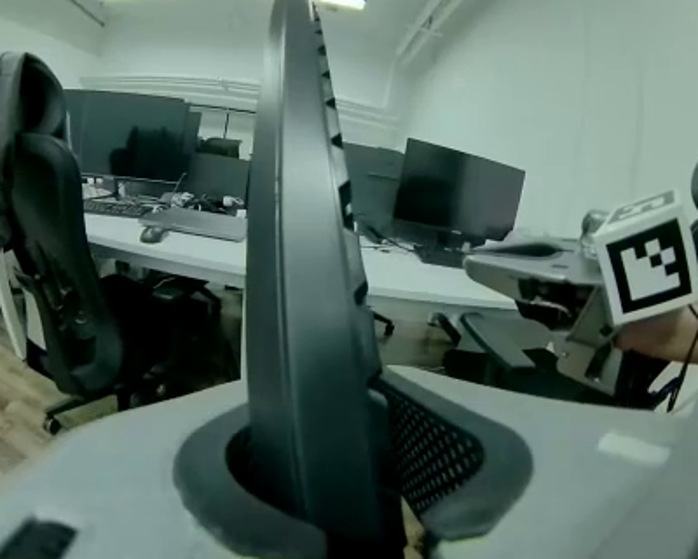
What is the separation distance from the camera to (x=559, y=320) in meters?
0.19

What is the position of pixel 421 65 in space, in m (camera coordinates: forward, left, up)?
(2.912, -1.042, 2.984)

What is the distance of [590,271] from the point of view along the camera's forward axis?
154 mm

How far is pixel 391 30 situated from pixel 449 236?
329.7 centimetres

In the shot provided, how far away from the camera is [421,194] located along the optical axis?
106.2 centimetres

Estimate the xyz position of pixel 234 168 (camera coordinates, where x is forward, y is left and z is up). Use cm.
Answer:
(102.3, 50.1, 47.2)

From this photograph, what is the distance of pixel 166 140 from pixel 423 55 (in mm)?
3608

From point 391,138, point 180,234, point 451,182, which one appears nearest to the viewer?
point 180,234

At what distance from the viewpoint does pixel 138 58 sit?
2.46 metres

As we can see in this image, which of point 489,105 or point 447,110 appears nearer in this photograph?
point 489,105

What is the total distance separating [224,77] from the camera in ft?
9.28

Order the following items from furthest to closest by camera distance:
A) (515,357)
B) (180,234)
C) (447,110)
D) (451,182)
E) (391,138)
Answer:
(391,138)
(447,110)
(451,182)
(180,234)
(515,357)

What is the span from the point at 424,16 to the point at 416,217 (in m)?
2.57

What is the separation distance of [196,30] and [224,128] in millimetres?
1545

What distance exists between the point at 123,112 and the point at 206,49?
131.87 inches

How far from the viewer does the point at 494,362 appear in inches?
22.14

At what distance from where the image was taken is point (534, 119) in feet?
3.93

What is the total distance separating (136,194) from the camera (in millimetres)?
1013

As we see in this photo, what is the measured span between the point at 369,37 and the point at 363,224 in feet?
10.87

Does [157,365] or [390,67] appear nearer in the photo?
[157,365]

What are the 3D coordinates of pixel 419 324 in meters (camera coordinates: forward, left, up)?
(2.203, -0.595, -0.384)

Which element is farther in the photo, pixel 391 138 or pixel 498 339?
pixel 391 138

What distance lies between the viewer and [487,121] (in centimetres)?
164.3
